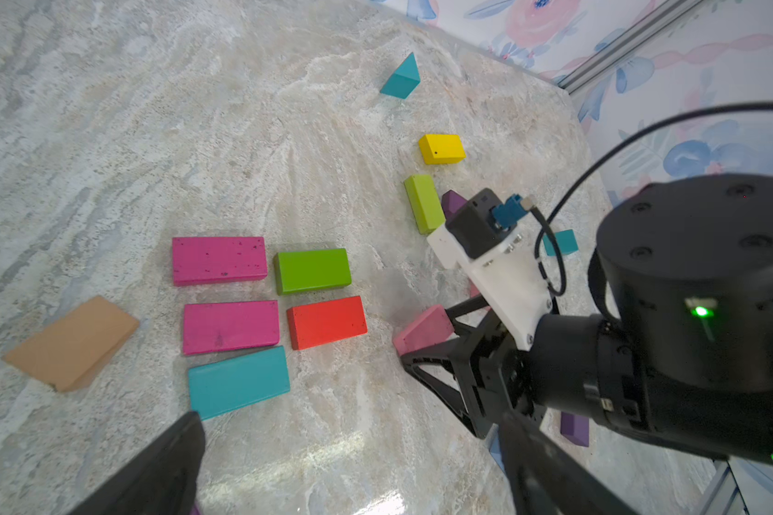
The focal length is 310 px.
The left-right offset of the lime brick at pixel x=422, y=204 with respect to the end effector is 0.07 meters to the right.
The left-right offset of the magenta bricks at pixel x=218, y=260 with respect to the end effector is 0.09 meters to the left.
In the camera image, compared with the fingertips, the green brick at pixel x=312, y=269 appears higher.
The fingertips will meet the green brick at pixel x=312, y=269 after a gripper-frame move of 0.03 meters to the left, 0.04 meters down and 0.15 meters forward.
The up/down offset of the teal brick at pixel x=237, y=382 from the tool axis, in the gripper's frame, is 0.07 meters down.
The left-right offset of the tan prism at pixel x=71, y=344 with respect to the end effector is 0.14 meters to the left.
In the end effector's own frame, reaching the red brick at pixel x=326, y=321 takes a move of 0.02 meters to the left, 0.07 meters down and 0.13 meters forward.
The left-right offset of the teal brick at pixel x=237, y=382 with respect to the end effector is 0.07 meters to the left.
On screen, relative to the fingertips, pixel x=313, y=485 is lower.
